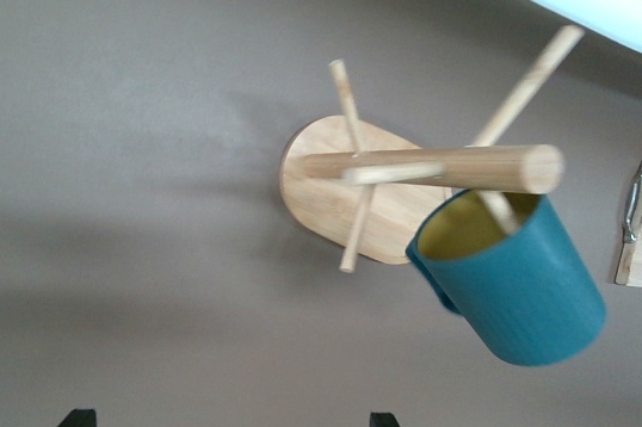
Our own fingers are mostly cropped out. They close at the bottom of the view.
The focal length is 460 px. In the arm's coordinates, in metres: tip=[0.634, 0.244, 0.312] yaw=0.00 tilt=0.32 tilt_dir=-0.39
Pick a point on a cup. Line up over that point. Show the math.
Cup: pixel (524, 289)
Spot straight below the gripper: (161, 249)
Error right in the picture ~ 0.173 m
Error up in the picture ~ 0.017 m, ignoring height (the point only appears below the landing spot because of the viewpoint)
Picture right, in the arm's axes = (cos(yaw), sin(yaw)) = (cos(0.00), sin(0.00)) = (1.000, 0.000)
Picture up, in the arm's axes = (-sin(yaw), cos(yaw)) = (0.000, 1.000)
Move = error right * picture right + error up * picture up = 0.173 * (1.000, 0.000) + 0.017 * (0.000, 1.000) = (0.173, 0.017) m
Target = tip + move = (0.634, 0.244) + (0.173, 0.017) = (0.807, 0.261) m
Distance to move = sqrt(0.173**2 + 0.017**2) = 0.174 m
Lined up before the move (within 0.02 m)? 0.174 >= 0.02, so no
